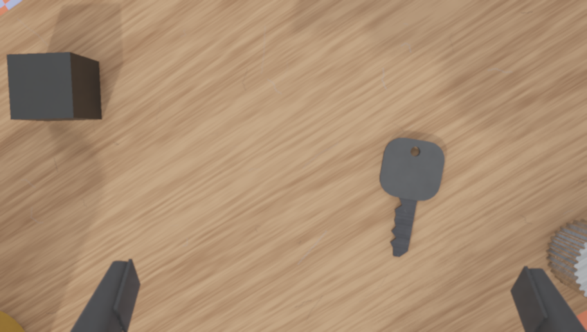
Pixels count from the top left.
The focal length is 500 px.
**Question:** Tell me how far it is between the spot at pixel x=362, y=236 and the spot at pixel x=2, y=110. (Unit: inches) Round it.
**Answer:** I'd say 6 in.

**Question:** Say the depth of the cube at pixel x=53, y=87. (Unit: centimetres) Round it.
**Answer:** Depth: 19 cm.

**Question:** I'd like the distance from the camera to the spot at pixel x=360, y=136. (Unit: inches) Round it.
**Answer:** Close to 8 in.

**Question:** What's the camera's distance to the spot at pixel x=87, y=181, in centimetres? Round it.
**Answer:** I'd estimate 21 cm.

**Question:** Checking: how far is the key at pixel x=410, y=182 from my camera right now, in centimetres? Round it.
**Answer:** Depth: 20 cm.

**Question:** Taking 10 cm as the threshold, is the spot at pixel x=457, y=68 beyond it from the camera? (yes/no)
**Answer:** yes

